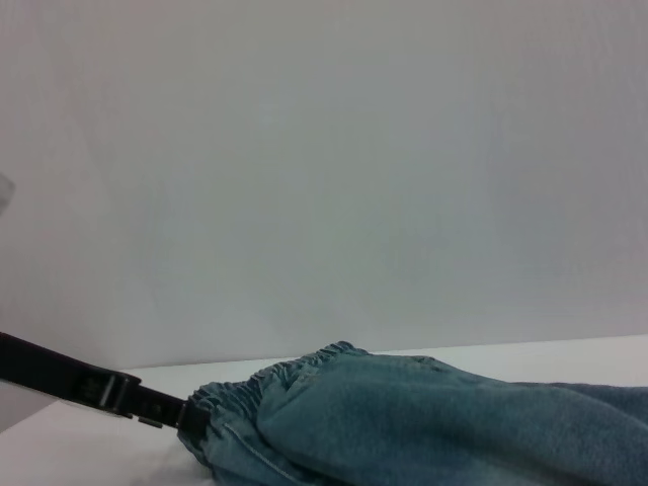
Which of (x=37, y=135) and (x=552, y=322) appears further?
(x=37, y=135)

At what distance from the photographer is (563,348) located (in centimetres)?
46.9

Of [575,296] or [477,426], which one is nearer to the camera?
[477,426]

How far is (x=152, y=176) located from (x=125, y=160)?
0.037 meters

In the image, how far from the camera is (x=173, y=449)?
521mm

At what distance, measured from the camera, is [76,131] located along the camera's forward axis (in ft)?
2.137

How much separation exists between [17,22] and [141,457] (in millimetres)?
448

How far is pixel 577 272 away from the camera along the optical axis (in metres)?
0.454

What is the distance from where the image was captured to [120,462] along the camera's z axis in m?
0.531

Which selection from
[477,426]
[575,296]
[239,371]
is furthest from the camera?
[239,371]

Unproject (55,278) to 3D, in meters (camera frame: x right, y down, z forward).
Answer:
(-0.349, 0.044, 0.784)

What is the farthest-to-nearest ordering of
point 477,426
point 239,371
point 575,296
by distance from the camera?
point 239,371, point 575,296, point 477,426

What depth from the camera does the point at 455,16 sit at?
1.381ft

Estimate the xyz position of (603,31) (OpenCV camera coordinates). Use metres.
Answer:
(0.169, -0.132, 0.383)

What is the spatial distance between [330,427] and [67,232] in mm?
501

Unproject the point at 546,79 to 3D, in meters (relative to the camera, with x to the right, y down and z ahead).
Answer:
(0.143, -0.110, 0.411)

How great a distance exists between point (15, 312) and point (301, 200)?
21.32 inches

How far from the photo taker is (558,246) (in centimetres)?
45.3

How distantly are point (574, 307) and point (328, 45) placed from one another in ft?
0.896

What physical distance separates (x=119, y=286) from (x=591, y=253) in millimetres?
520

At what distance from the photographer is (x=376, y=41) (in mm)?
453

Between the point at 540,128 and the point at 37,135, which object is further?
the point at 37,135

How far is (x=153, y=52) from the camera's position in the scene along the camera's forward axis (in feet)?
1.831
